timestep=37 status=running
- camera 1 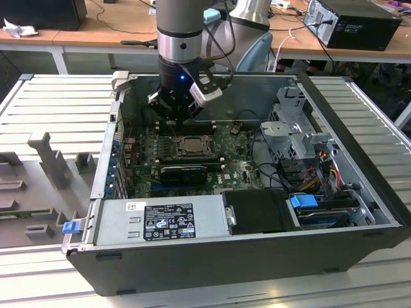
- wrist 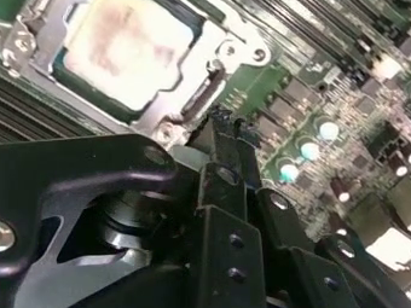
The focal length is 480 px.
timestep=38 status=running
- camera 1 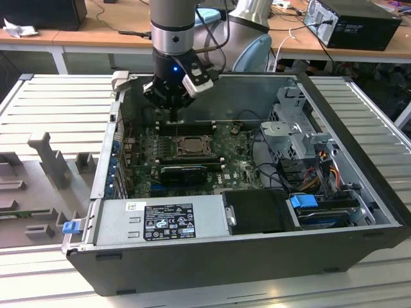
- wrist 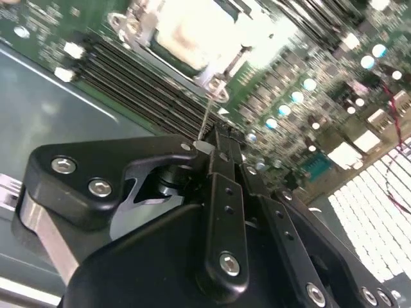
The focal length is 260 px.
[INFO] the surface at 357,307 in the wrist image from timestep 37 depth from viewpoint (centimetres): 8.9
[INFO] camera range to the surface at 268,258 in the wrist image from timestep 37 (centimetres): 10.6
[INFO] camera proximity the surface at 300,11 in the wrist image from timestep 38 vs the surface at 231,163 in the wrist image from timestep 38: surface at 231,163 in the wrist image from timestep 38
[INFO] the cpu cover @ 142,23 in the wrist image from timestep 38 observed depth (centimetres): 17.0
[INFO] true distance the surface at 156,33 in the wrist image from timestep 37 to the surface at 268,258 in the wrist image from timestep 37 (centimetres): 11.4
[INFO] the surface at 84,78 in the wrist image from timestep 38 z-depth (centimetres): 19.5
